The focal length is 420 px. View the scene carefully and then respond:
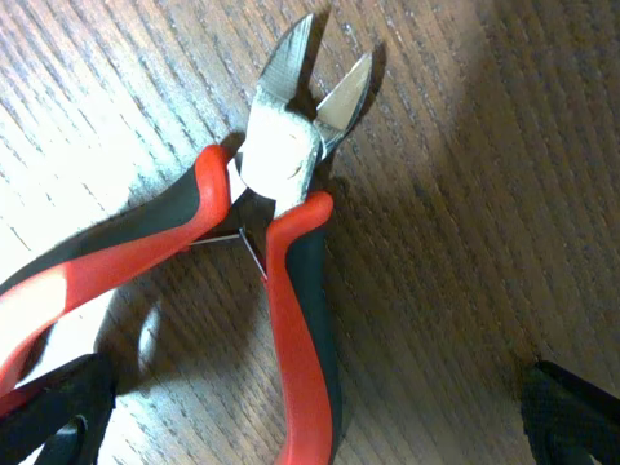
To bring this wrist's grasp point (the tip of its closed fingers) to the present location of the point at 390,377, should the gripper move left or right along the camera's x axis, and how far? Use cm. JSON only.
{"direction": "right", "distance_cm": 1.8}

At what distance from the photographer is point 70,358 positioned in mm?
97

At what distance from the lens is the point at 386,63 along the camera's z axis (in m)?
0.075

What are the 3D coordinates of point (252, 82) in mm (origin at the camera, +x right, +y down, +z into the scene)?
(-10, -27, 76)

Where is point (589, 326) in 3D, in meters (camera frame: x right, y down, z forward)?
(0.062, 0.021, 0.091)

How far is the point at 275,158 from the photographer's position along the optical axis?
71 millimetres

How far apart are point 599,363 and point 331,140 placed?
0.081 m

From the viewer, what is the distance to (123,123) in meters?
0.079

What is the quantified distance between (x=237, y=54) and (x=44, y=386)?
69mm

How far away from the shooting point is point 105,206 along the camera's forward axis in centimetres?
8.4

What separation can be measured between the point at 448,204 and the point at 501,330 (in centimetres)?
3.2

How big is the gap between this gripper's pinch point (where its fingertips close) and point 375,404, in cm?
1.7

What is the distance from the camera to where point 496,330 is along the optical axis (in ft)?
0.300

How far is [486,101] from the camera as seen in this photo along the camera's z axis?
0.250 ft

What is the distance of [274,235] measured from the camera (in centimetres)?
7.3

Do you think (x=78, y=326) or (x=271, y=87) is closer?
(x=271, y=87)

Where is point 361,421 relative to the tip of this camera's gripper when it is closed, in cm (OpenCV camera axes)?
(1.1, 1.2, 0.6)

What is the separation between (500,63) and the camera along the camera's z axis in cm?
7.4

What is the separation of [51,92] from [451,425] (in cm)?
11.2

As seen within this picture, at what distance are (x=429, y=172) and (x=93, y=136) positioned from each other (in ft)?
0.211

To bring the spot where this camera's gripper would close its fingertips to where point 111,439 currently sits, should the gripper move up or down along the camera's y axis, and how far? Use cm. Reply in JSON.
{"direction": "down", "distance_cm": 1.7}

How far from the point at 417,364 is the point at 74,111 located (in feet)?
0.289

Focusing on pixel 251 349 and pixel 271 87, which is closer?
pixel 271 87

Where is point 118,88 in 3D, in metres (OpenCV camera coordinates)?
(-0.035, -0.026, 0.077)
